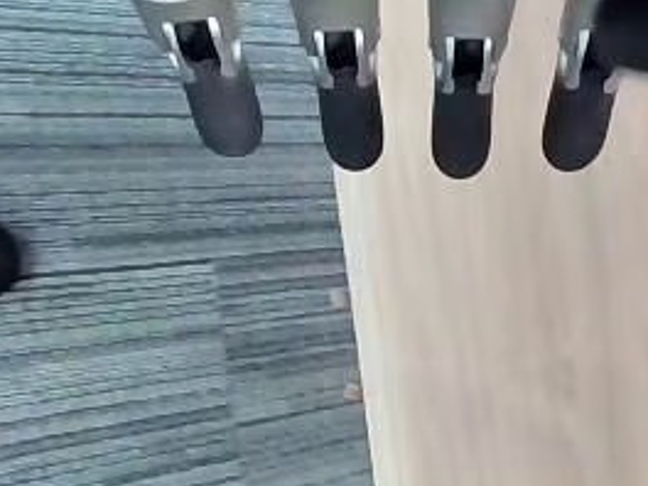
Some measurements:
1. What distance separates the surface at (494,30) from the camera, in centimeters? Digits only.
14.7
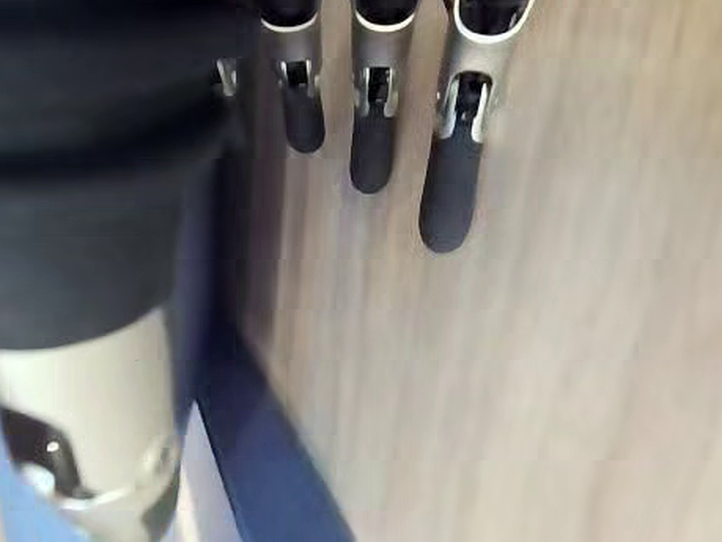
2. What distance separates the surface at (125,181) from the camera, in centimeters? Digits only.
4.8
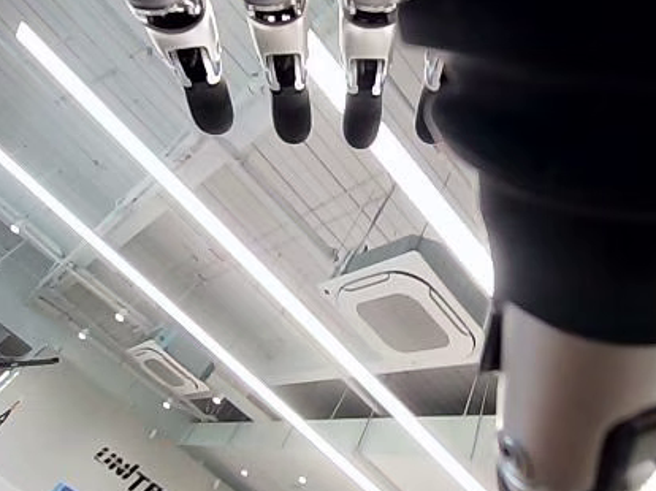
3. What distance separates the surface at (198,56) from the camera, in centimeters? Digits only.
14.7
